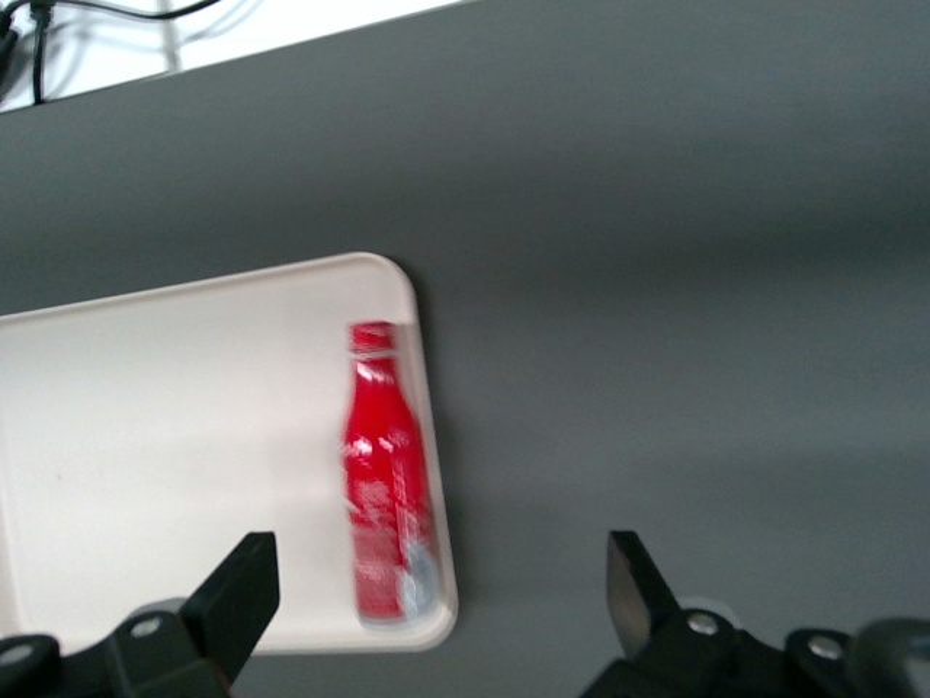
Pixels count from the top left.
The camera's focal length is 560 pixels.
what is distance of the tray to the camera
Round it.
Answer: approximately 42 centimetres
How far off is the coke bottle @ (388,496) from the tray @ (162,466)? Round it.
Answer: approximately 19 centimetres
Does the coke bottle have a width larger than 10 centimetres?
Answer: no
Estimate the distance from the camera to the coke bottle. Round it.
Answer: approximately 35 centimetres
